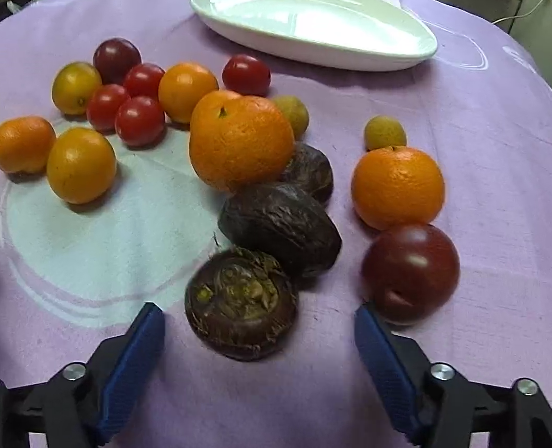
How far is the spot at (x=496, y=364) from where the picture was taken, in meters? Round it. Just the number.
0.11
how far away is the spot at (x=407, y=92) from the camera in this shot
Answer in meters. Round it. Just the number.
0.24
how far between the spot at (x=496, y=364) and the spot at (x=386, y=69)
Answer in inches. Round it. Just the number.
9
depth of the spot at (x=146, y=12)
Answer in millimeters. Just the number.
301
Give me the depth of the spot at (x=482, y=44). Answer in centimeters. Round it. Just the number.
35
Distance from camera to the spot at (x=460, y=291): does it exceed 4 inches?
Yep.
